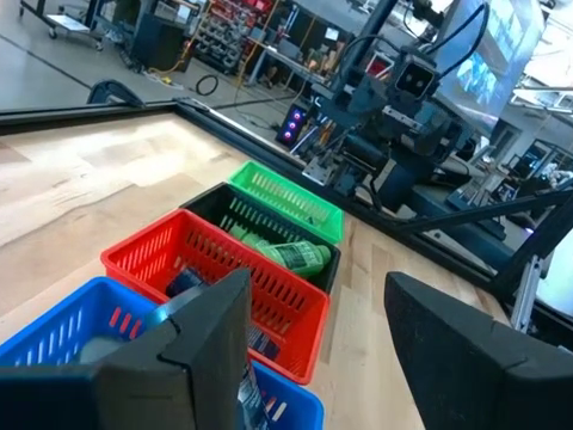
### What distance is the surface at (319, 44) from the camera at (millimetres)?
3539 mm

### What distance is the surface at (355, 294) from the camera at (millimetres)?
487 mm

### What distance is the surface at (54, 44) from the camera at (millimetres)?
2892 mm

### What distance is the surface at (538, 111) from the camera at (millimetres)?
3070 mm

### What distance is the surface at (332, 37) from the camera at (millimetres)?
3482 mm

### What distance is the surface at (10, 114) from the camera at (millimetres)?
436 mm

